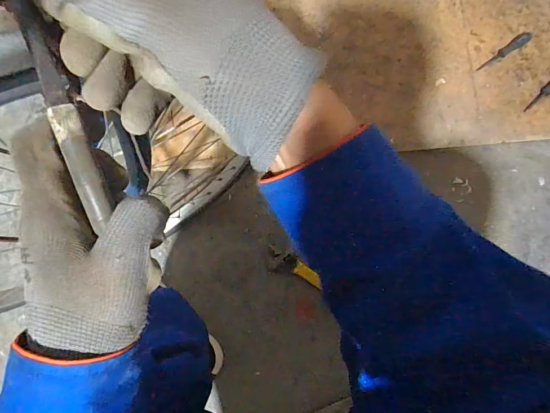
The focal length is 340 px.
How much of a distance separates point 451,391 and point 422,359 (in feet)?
0.074

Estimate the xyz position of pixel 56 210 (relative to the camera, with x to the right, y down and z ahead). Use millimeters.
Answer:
(-114, 2, 176)

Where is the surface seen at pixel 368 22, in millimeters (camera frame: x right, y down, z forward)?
(220, -434, 804)

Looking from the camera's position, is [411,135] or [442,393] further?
[411,135]

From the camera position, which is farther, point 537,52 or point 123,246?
point 537,52

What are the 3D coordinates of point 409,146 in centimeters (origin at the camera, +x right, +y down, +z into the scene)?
(29.8, -13.3, 75.9)

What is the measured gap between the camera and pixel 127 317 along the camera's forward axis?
0.177 metres

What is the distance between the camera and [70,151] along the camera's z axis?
0.171m

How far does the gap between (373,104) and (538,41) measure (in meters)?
0.405

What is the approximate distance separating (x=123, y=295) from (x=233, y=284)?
60.4 cm

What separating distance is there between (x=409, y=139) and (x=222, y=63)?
705 millimetres

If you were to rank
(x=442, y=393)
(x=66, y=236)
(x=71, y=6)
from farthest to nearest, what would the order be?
(x=442, y=393) → (x=66, y=236) → (x=71, y=6)

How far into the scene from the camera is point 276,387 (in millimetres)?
704

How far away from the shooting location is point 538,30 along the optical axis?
784mm

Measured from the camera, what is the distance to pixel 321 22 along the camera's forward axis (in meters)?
0.811

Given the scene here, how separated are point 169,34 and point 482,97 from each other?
816 mm

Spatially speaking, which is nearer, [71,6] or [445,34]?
[71,6]

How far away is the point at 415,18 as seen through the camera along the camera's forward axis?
793 mm

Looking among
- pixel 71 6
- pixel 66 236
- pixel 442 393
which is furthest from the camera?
pixel 442 393

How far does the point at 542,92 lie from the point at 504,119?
116 millimetres

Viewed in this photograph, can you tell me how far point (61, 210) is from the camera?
0.581ft

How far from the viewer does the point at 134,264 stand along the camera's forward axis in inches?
6.80

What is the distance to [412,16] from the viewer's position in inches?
31.28
